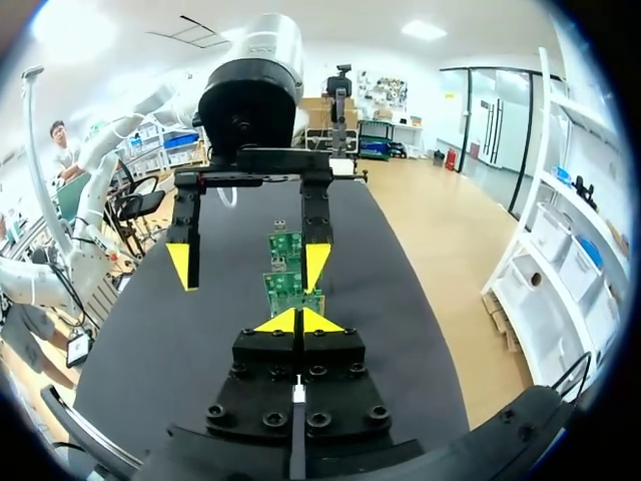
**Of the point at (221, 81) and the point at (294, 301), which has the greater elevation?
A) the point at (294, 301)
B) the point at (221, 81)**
B

